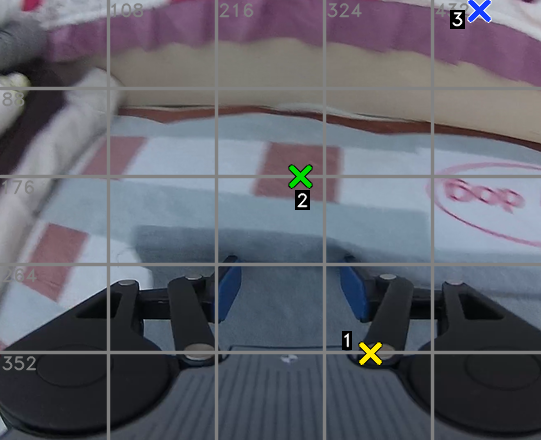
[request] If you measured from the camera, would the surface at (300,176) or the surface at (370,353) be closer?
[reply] The surface at (370,353)
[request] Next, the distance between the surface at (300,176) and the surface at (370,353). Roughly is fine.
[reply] Around 218 millimetres
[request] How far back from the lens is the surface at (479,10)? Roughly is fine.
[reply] Around 170 millimetres
